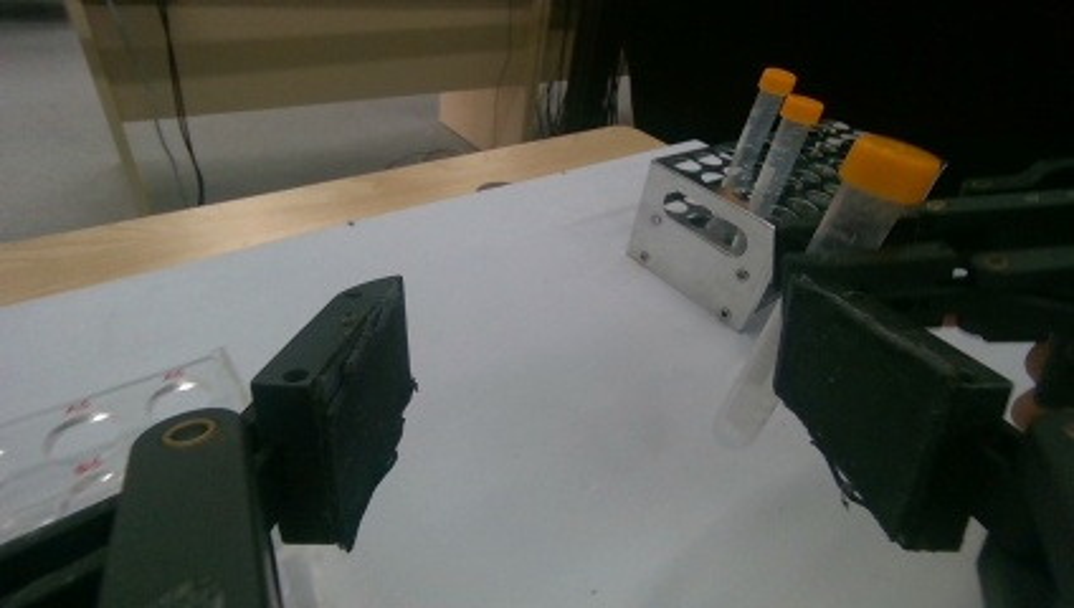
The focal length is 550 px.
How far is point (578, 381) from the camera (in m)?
0.294
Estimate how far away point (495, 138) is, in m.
1.982
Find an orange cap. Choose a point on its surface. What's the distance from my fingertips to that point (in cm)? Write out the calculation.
Where the fingertips would meet: at (585, 313), depth ≈ 11.2 cm
Orange cap: at (890, 168), depth ≈ 13.8 cm
Forward = object depth − fingertip depth = 13.8 − 11.2 = 2.6 cm
Right of the fingertips ≈ 8.0 cm
Down from the fingertips ≈ -3.6 cm
Total distance = √(forward² + right² + down²) = √(2.6² + 8.0² + (-3.6)²) = 9.1 cm
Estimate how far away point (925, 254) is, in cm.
14.0
